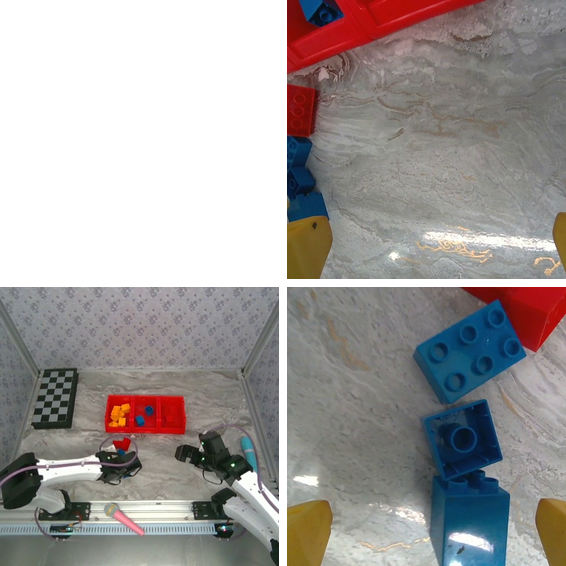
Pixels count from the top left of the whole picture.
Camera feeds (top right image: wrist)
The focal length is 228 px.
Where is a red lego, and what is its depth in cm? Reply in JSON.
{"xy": [298, 109], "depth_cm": 28.7}
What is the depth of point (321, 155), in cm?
30.1
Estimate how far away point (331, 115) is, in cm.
29.2
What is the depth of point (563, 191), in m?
0.17
